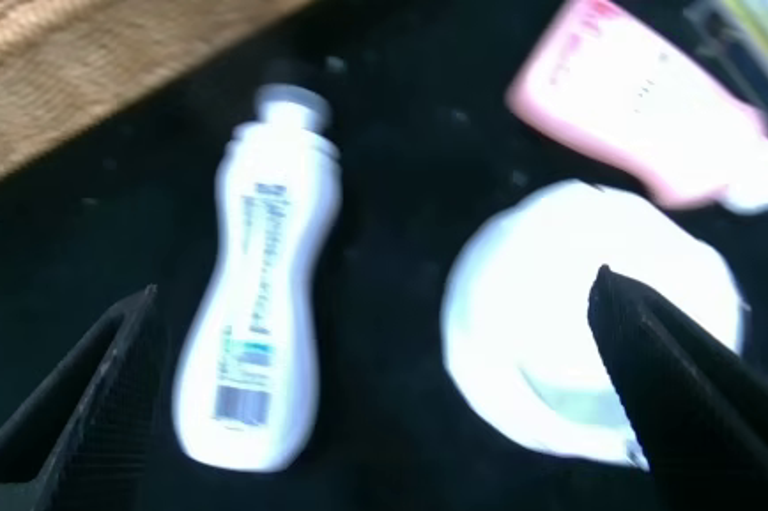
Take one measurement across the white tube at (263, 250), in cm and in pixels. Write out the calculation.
Actual span ≈ 13.6 cm
Opposite edges: (236, 468), (284, 86)
Span in pixels = √((284 - 236)² + (468 - 86)²) = 385 px
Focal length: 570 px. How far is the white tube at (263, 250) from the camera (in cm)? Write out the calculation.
Distance from the camera = focal length × actual span / span in pixels = 570 × 13.6 / 385 = 20.1 cm
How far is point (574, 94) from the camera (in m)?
0.215
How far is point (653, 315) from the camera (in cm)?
10.1
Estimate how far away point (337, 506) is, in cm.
22.4
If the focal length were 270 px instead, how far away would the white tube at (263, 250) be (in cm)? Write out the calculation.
Distance from the camera = focal length × actual span / span in pixels = 270 × 13.6 / 385 = 9.5 cm
